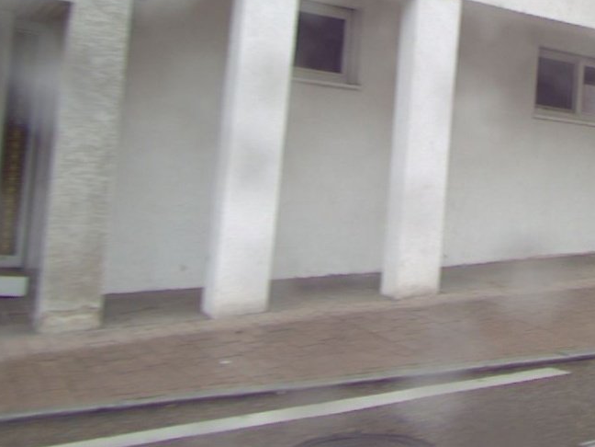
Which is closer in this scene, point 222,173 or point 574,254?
point 222,173

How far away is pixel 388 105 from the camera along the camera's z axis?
1091cm

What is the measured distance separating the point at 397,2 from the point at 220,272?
4.20 metres

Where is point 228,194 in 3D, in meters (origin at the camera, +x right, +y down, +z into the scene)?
(-0.61, -0.27, 8.46)

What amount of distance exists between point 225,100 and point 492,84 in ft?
14.5

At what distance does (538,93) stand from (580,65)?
273cm

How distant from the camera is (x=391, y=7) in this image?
10757 millimetres

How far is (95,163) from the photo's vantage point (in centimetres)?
799

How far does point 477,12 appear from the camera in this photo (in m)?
11.3

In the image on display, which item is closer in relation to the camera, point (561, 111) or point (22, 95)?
point (22, 95)

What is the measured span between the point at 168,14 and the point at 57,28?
1.12 m

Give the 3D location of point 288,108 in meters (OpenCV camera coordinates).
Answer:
(-0.08, -1.25, 10.36)

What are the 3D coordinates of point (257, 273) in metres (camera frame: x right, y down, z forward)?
(-0.35, 0.43, 8.66)

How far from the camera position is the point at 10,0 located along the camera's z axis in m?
9.86

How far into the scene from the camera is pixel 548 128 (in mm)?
11911

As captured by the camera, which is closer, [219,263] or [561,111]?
[219,263]

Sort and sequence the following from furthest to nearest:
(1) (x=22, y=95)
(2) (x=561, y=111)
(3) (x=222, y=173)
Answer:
1. (2) (x=561, y=111)
2. (1) (x=22, y=95)
3. (3) (x=222, y=173)

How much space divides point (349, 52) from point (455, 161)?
76.1 inches

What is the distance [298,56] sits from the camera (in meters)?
12.3

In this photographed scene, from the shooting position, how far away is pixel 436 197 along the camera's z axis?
30.7ft

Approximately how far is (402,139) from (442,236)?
246 centimetres

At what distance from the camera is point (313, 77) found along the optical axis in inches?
411

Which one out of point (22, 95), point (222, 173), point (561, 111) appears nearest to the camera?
point (222, 173)
